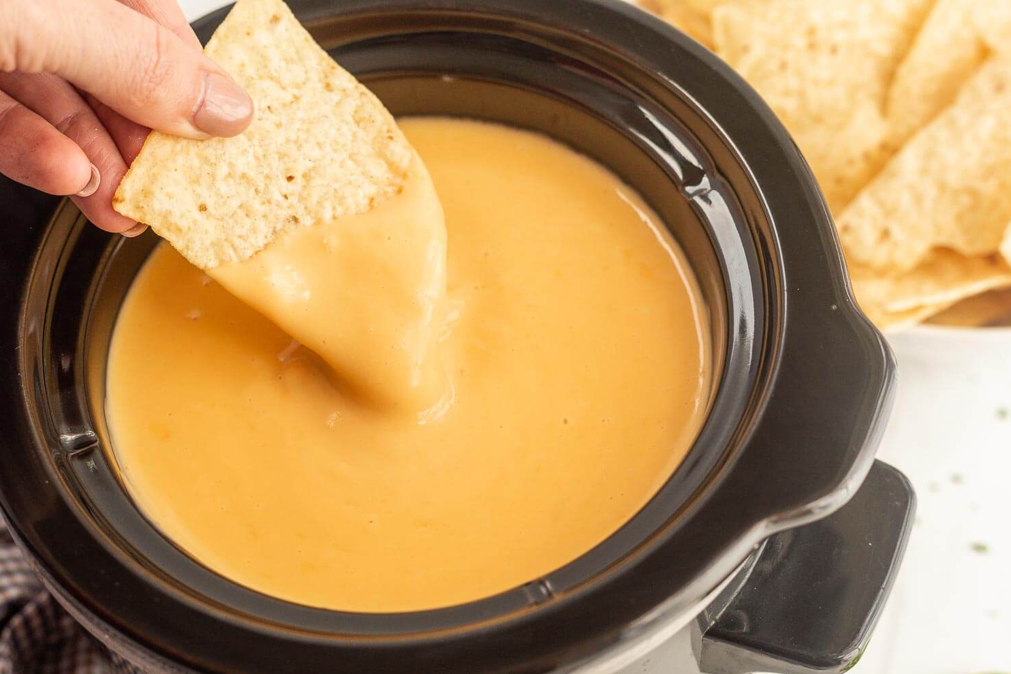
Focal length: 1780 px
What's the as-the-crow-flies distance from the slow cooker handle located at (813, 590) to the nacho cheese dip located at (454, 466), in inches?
3.5 inches
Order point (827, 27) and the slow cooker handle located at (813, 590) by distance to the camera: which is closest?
The slow cooker handle located at (813, 590)
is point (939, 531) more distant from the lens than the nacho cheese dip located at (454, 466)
Yes
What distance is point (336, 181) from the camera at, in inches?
16.9 inches
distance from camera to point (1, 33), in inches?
14.4 inches
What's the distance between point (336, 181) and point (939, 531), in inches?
8.7 inches
